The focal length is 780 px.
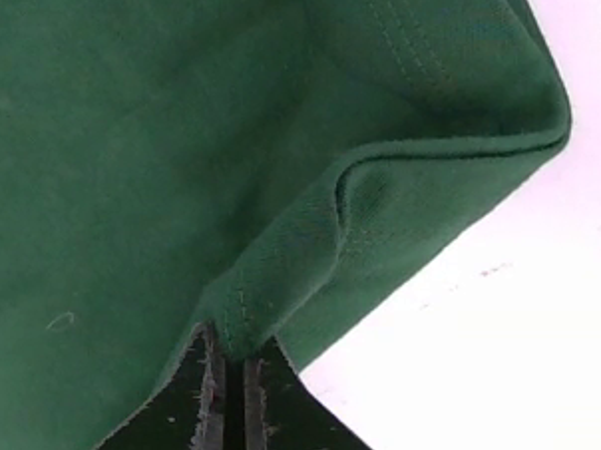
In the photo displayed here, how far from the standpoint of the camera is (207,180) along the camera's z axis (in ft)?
0.577

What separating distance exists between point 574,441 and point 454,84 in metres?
0.098

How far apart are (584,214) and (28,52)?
0.127 m

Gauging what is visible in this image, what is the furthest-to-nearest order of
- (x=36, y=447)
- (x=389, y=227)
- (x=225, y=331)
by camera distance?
(x=36, y=447) → (x=389, y=227) → (x=225, y=331)

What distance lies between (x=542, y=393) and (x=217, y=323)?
8.9 cm

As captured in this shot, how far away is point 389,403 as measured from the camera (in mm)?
199

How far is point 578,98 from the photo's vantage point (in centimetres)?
16.1

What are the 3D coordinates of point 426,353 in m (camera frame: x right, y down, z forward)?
(0.031, 0.031, 0.192)

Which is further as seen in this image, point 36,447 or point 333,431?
point 36,447

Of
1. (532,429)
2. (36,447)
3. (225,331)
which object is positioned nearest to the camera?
(225,331)

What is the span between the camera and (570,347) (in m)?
0.184

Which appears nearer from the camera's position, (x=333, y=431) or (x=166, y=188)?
(x=333, y=431)

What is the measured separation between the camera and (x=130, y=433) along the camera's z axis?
0.091 metres

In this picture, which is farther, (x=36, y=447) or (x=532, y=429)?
(x=36, y=447)

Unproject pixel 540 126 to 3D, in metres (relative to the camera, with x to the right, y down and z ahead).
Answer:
(0.047, -0.019, 0.158)

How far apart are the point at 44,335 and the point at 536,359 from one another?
12.5 centimetres

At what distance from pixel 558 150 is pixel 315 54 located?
5.2 centimetres

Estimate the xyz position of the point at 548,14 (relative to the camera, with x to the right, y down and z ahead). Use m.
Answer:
(0.048, -0.040, 0.155)

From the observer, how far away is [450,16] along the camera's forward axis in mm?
151

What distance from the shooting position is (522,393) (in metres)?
0.192

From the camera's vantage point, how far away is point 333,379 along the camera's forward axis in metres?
0.199

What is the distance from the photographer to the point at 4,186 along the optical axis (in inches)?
7.38

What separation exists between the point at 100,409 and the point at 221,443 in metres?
0.132
